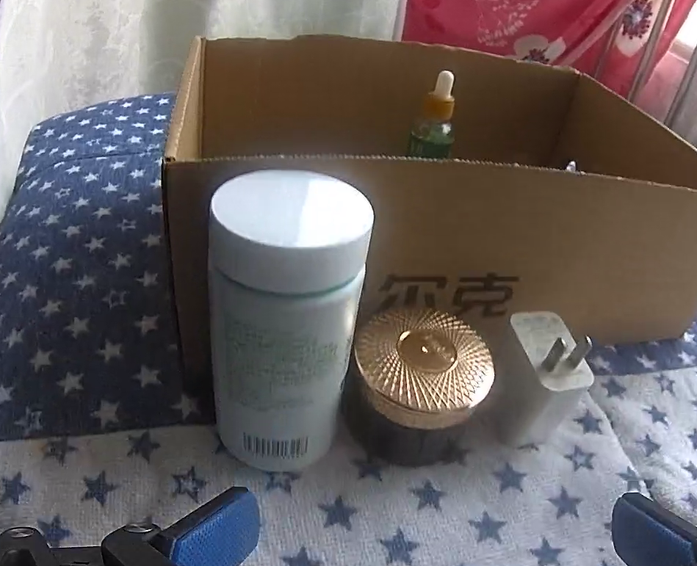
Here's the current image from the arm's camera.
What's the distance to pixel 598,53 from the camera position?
around 115.8 centimeters
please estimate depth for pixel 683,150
around 28.0 centimeters
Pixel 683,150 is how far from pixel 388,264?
around 20.7 centimeters
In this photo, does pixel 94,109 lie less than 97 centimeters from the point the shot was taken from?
yep
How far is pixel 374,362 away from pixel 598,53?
around 126.9 centimeters
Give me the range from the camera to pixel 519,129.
around 40.8 centimeters
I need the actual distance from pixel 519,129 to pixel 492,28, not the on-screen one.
around 98.8 centimeters
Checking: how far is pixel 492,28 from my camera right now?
around 123.0 centimeters
